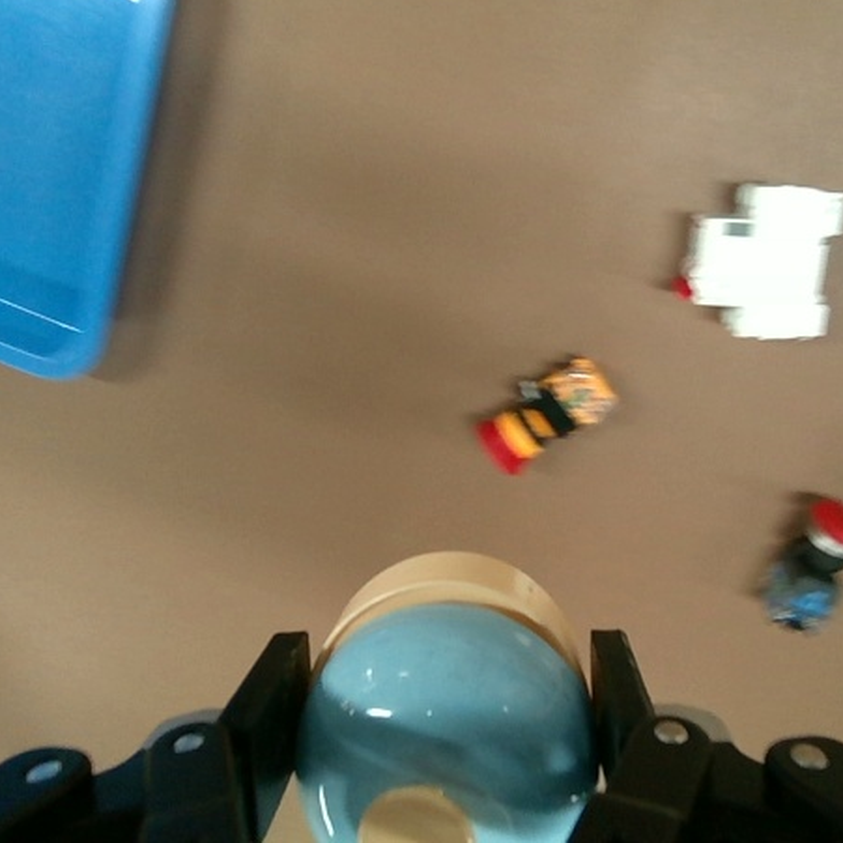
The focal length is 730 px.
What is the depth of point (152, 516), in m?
0.496
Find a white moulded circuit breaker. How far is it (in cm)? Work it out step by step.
Pixel: (756, 264)
Edges: (747, 337), (772, 186)
Size in the image = √((772 − 747)² + (337 − 186)²) = 153 px
True size ≈ 7.6 cm
Distance = focal length × true size / size in the image = 730 × 7.6 / 153 = 36.3 cm
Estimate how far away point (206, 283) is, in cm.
43.5
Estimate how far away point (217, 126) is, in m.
0.403
